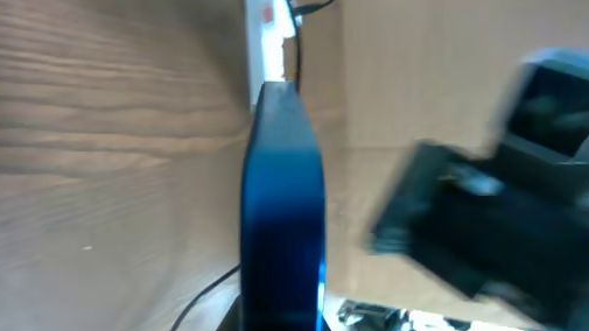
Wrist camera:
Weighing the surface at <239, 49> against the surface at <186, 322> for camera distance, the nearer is the surface at <186, 322>.
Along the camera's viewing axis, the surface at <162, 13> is 35.7 centimetres out.
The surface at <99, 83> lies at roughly 29.2 centimetres from the camera.
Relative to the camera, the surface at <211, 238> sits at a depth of 43.3 centimetres.
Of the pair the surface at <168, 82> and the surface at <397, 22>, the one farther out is the surface at <397, 22>.
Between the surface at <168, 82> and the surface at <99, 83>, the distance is 8.2 centimetres.
